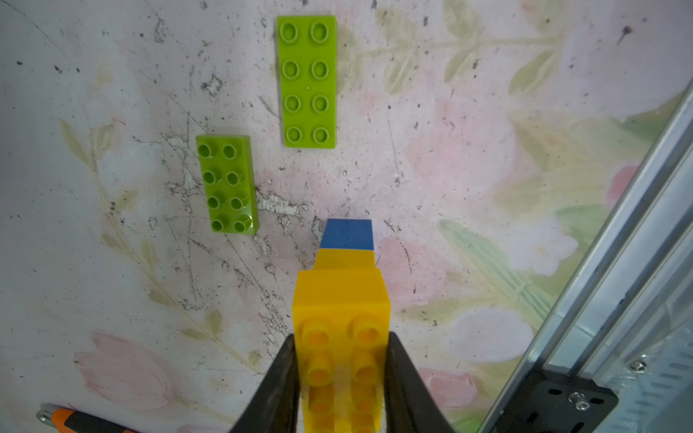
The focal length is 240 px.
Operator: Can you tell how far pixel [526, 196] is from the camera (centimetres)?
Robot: Approx. 15.9 centimeters
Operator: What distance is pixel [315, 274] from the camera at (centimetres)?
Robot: Approx. 8.9 centimeters
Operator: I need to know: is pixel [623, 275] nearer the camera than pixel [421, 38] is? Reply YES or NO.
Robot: NO
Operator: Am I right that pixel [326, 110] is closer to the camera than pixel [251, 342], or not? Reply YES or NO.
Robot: YES
